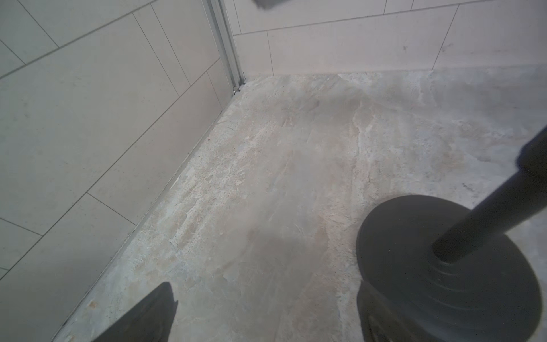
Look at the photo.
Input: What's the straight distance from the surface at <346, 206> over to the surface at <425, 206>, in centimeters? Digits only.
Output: 7.3
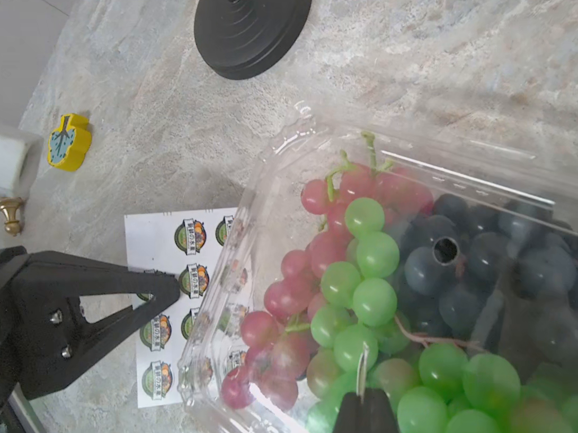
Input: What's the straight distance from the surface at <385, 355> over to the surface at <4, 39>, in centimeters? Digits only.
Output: 62.9
